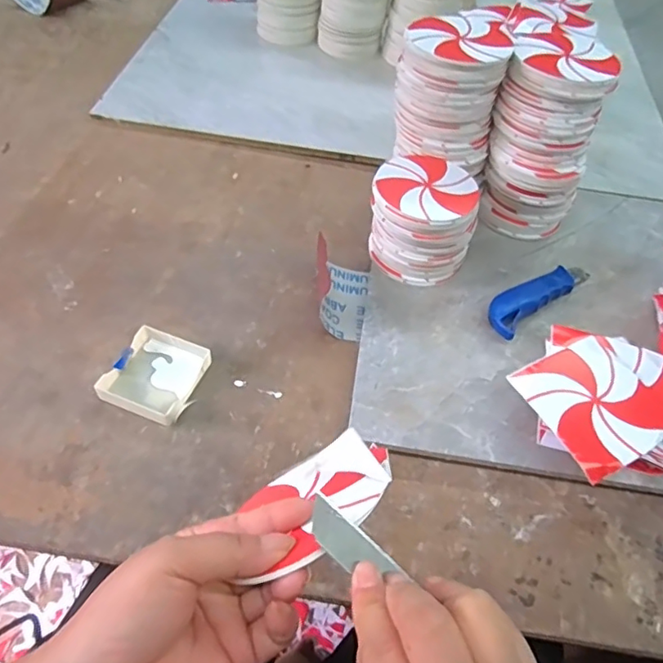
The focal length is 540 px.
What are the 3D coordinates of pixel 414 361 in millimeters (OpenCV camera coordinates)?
(77, 28, 495)

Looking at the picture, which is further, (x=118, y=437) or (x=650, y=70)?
(x=650, y=70)

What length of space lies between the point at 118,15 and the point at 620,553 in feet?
3.333

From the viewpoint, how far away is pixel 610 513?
43.6 centimetres

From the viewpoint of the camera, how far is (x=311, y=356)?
51.5cm

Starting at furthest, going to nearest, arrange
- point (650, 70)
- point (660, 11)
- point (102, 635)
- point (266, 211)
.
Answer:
point (660, 11) → point (650, 70) → point (266, 211) → point (102, 635)

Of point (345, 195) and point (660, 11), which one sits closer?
point (345, 195)

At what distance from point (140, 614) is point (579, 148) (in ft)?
1.747

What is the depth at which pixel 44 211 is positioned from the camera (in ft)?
2.001

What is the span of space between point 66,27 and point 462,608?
98.5cm

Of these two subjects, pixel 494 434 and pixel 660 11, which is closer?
pixel 494 434

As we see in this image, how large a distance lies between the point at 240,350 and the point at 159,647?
31.2 cm

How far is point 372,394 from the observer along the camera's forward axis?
471 millimetres

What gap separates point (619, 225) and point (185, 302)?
511 mm

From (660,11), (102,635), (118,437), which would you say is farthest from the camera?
(660,11)

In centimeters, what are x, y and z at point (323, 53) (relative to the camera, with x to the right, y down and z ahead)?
(-1.3, -44.6, 85.4)

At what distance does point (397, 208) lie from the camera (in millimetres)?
497

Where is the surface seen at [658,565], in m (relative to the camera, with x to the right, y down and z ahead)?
(0.249, 0.178, 0.413)

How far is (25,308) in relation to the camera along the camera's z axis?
52.2cm

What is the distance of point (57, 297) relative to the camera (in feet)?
1.734

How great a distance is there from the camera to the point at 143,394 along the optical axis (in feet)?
1.557

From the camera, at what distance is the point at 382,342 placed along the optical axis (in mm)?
505

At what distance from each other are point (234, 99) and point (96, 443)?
1.681 feet
